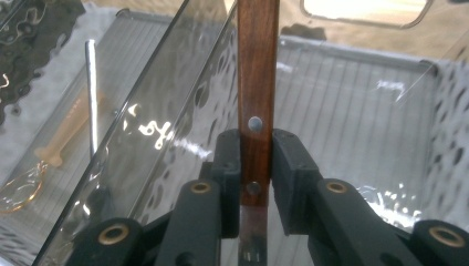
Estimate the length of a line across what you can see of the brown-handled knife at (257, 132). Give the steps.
True size ~ 1.1 cm
Edge pixels: (240, 132), (271, 132)
Apparent size = 271 - 240 = 31 px
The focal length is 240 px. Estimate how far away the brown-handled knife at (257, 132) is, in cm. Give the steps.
Distance from the camera = focal length * true size / apparent size = 240 * 1.1 / 31 = 8.5 cm
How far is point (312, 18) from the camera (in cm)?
20.7
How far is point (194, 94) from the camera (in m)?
0.139
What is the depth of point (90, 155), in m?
0.221
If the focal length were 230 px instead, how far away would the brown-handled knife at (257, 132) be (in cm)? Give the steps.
Distance from the camera = focal length * true size / apparent size = 230 * 1.1 / 31 = 8.2 cm
